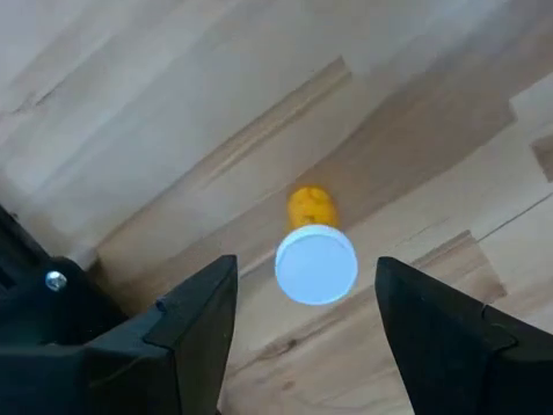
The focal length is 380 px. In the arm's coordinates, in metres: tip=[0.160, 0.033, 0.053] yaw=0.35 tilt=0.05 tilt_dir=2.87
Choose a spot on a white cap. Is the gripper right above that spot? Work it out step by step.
White cap: pixel (317, 257)
Spot straight below the gripper: (313, 265)
Offset right in the picture ≈ 0.001 m
Offset up in the picture ≈ 0.002 m
Picture right, in the arm's axes = (cos(yaw), sin(yaw)) = (cos(0.35), sin(0.35)) = (0.939, 0.343)
Picture up, in the arm's axes = (-sin(yaw), cos(yaw)) = (-0.343, 0.939)
Move = offset right × picture right + offset up × picture up = 0.001 × (0.939, 0.343) + 0.002 × (-0.343, 0.939) = (0.000, 0.002) m
Target = tip + move = (0.160, 0.033) + (0.000, 0.002) = (0.160, 0.035) m
Length of the move = √(0.000² + 0.002²) = 0.002 m
Lined up (within 0.02 m)? 0.002 < 0.02, so yes
